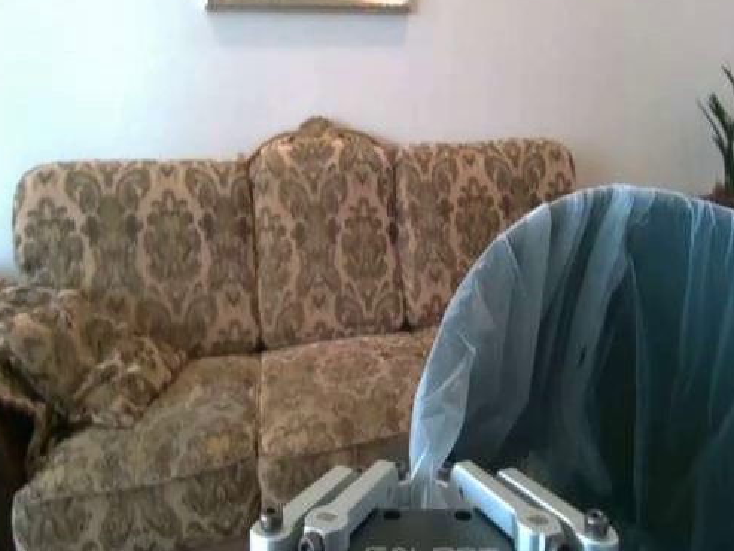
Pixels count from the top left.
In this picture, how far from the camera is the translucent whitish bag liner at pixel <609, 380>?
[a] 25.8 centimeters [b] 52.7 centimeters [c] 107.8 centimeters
[a] 25.8 centimeters

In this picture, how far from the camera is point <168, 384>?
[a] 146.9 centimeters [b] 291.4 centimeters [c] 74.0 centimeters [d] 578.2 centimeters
[a] 146.9 centimeters

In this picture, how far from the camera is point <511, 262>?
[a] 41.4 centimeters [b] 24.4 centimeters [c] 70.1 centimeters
[b] 24.4 centimeters

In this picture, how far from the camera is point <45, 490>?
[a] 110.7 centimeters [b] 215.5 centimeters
[a] 110.7 centimeters

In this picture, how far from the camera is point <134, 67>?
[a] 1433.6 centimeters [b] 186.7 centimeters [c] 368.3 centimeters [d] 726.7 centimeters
[b] 186.7 centimeters

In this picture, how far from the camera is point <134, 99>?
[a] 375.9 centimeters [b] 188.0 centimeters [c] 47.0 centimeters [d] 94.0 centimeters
[b] 188.0 centimeters

